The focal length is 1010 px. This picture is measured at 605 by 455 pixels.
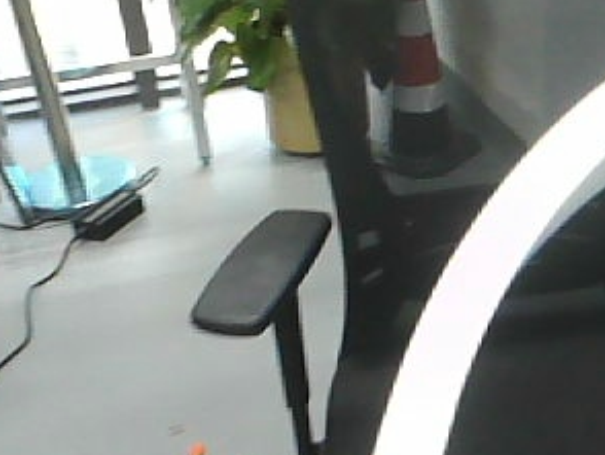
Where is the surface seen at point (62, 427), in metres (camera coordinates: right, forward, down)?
(-0.452, 1.950, 0.378)

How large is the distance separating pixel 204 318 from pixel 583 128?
887 mm

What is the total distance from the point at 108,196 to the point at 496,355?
161.6cm

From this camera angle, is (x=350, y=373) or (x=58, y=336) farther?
(x=58, y=336)

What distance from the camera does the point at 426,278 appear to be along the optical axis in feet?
4.411

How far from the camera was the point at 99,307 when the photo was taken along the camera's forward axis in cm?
231.4

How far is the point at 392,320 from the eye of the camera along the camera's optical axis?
134.7 centimetres

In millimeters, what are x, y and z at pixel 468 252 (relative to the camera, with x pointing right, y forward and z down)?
(18, 110, 3)

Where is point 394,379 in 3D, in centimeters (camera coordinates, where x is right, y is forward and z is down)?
(11.8, 129.4, 19.6)

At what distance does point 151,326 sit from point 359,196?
41.24 inches

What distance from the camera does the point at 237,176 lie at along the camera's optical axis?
2835mm

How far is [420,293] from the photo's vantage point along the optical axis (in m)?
1.348

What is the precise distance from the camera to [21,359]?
2167 millimetres

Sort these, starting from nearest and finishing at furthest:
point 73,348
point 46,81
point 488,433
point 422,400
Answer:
point 422,400 < point 488,433 < point 73,348 < point 46,81

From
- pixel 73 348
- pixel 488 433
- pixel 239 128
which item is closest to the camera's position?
pixel 488 433

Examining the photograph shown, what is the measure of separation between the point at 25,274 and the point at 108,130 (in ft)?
2.815

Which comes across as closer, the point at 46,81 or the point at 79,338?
the point at 79,338

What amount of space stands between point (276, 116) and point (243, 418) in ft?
3.838

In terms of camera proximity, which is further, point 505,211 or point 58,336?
point 58,336

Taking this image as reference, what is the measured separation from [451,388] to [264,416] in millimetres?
1829

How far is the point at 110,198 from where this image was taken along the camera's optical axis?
2695 mm

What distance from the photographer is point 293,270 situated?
1.043m

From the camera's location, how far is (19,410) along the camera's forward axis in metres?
2.014
